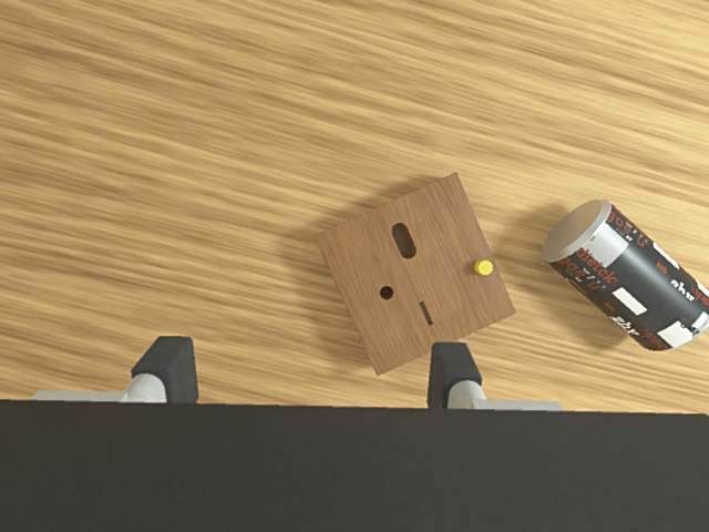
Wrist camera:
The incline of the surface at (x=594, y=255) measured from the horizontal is 26°.
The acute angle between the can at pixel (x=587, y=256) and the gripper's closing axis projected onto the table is 39°.
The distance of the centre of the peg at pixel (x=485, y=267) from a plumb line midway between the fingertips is 126 mm.
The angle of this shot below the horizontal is 86°.
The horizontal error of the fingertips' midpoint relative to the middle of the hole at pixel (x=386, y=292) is 48 mm.
